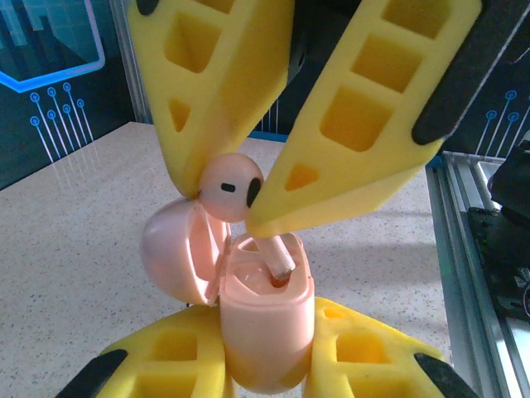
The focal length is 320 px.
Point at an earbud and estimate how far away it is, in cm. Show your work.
Location: (230, 182)
Edges: (212, 216), (244, 155)
Size in pixels = sqrt((244 - 212)^2 + (216 - 155)^2) = 69 px
True size: about 1.5 cm
Distance = focal length * true size / size in pixels = 320 * 1.5 / 69 = 7.0 cm
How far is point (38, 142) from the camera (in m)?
0.609
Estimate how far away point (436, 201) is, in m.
0.549
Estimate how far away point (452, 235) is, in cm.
47.0
